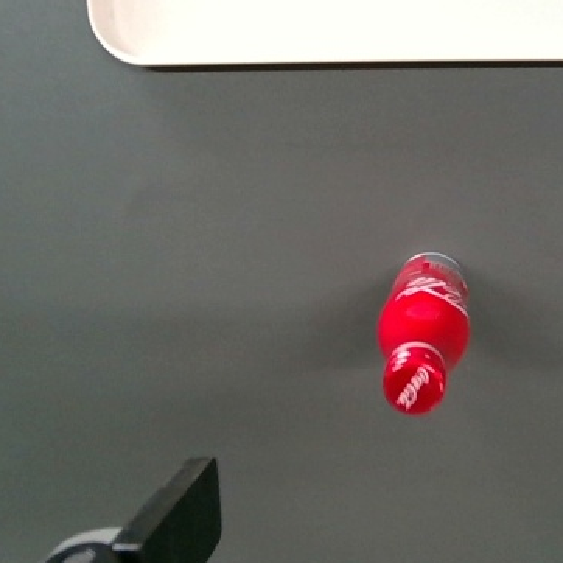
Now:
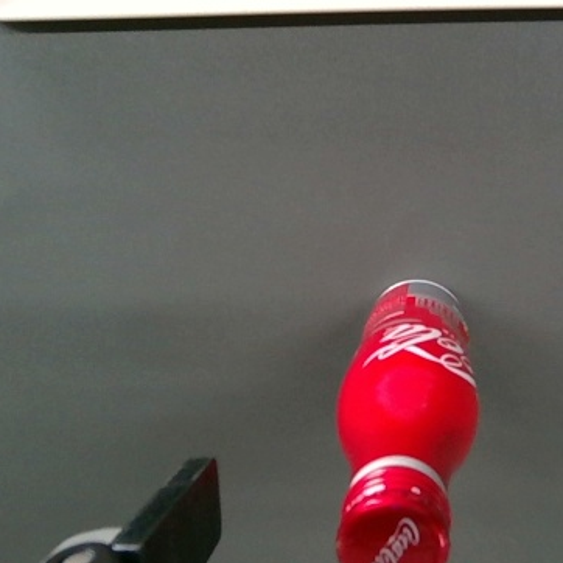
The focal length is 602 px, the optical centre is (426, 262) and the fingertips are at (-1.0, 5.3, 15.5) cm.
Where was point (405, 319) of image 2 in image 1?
[422, 275]
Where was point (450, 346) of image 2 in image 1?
[452, 291]
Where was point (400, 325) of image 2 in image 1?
[418, 278]
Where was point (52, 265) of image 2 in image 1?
[167, 237]
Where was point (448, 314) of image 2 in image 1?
[452, 275]
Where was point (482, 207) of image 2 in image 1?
[480, 201]
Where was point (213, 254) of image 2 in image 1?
[283, 230]
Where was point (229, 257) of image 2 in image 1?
[294, 233]
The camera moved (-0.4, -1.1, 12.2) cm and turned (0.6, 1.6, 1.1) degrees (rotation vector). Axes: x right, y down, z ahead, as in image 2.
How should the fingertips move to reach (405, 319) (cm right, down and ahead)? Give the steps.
Same point in image 1: (422, 275)
Lens distortion: small
Without the rotation = (422, 275) rotated by (-0.6, -1.6, -1.1) degrees = (405, 282)
Disparity in y = 282 - 319 = -37 px
Pixels from centre = 282 - 262 = 20 px
Depth = (focal length × move down - pixels from centre × move ahead) / disparity = (602 × (-1.1) - 20 × 12.2) / (-37) = (-662.2 - 244) / (-37) = -906.2 / (-37) = 24.5 cm
Right of the camera = (x - centre x) × depth / focal length = (405 - 426) × 24.5 / 602 = -0.9 cm
Down from the camera = (y - centre y) × depth / focal length = (319 - 262) × 24.5 / 602 = 2.3 cm
Offset = (right, down, depth) - fingertips = (-0.9, 2.3, 24.5) - (-1.0, 5.3, 15.5) = (0.1, -3.0, 9.0) cm
Would the fingertips close on that exact spot? no
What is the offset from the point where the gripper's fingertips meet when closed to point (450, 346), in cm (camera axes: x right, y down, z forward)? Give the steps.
Same point in image 1: (452, 291)
Lens distortion: small
Without the rotation = (452, 291) rotated by (-0.6, -1.6, -1.1) degrees = (436, 297)
Disparity in y = 297 - 346 = -49 px
Pixels from centre = 297 - 262 = 35 px
Depth = (focal length × move down - pixels from centre × move ahead) / disparity = (602 × (-1.1) - 35 × 12.2) / (-49) = (-662.2 - 427) / (-49) = -1089.2 / (-49) = 22.2 cm
Right of the camera = (x - centre x) × depth / focal length = (450 - 426) × 22.2 / 602 = 0.9 cm
Down from the camera = (y - centre y) × depth / focal length = (346 - 262) × 22.2 / 602 = 3.1 cm
Offset = (right, down, depth) - fingertips = (0.9, 3.1, 22.2) - (-1.0, 5.3, 15.5) = (1.9, -2.2, 6.7) cm
Would the fingertips close on that exact spot? no
